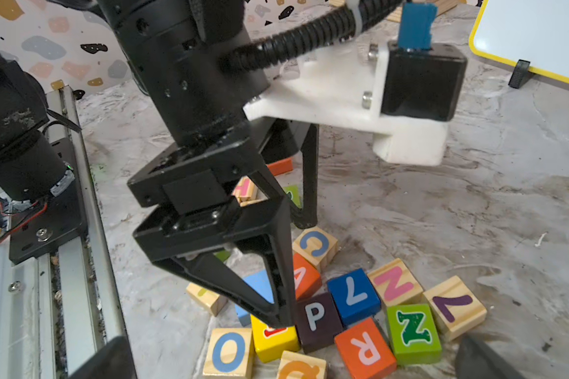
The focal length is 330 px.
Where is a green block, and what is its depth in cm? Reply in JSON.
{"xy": [414, 337], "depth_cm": 20.9}
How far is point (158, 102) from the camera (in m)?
0.149
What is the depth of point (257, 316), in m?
0.173
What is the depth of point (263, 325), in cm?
22.8
